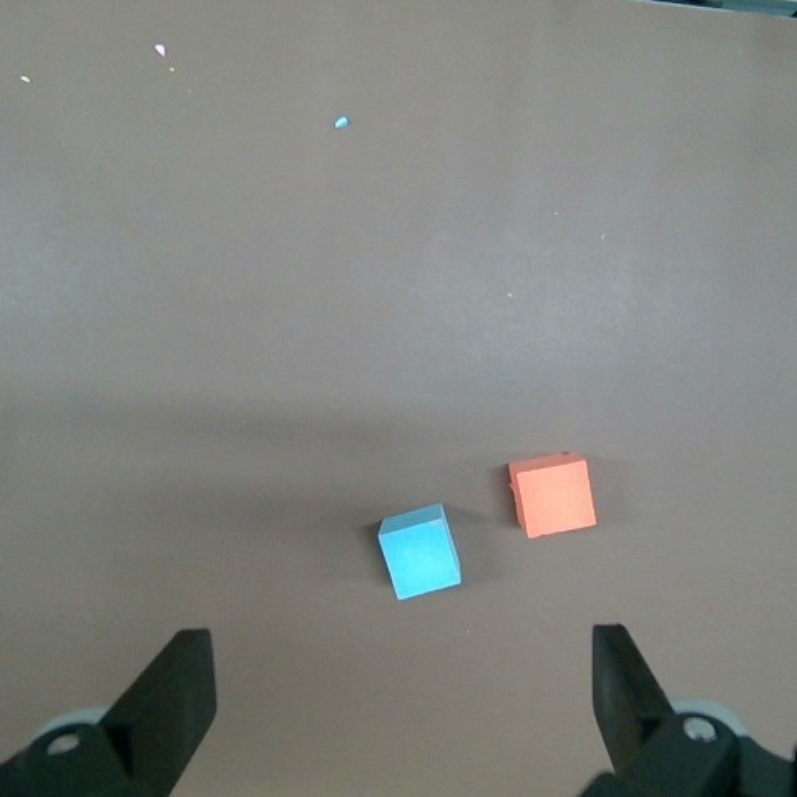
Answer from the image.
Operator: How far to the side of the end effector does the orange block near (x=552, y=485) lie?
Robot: Right 105 mm.
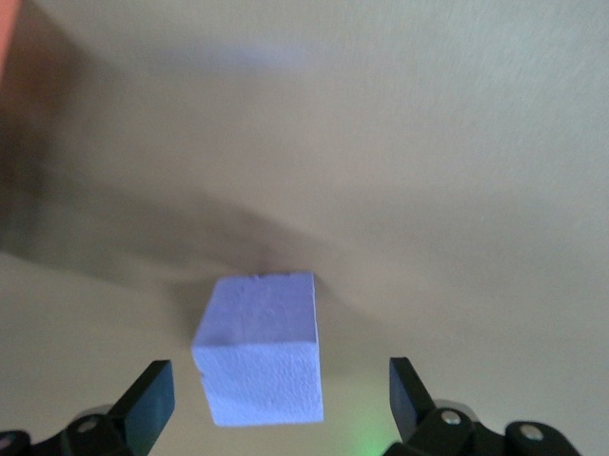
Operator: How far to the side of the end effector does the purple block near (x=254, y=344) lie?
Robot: Left 13 mm.
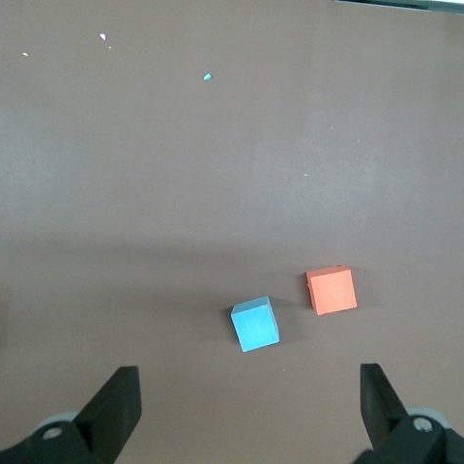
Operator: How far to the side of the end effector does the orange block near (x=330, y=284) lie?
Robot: Right 96 mm.
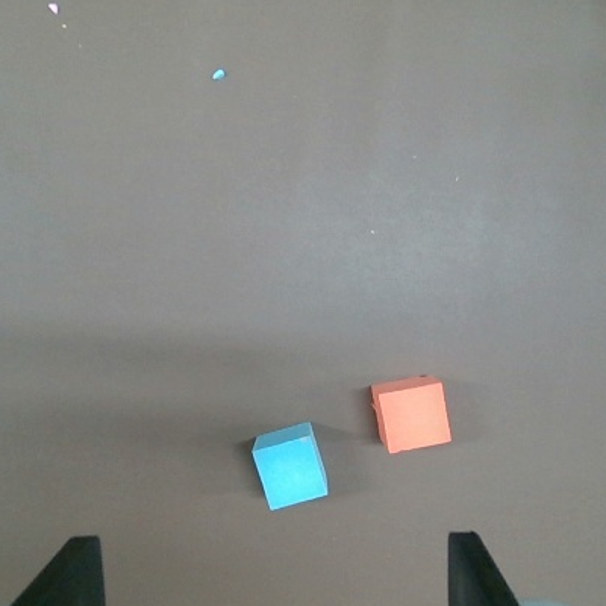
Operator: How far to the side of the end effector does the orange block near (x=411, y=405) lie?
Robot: Right 105 mm.
